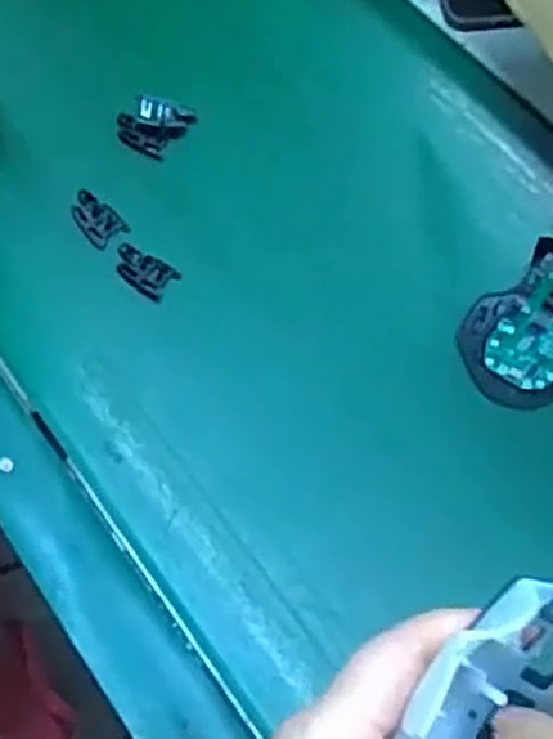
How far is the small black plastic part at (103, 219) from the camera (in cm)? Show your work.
Edge pixels: (78, 190), (117, 236)
Actual size ≈ 4.0 cm
Apparent size = √((117 − 78)² + (236 − 190)²) = 60 px
Focal length ≈ 1020 px
Depth = focal length × actual size / apparent size = 1020 × 4.0 / 60 = 68.0 cm
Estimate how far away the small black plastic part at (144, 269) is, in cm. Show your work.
Edge pixels: (120, 243), (178, 280)
Actual size ≈ 4.4 cm
Apparent size = √((178 − 120)² + (280 − 243)²) = 69 px
Depth = focal length × actual size / apparent size = 1020 × 4.4 / 69 = 65.0 cm
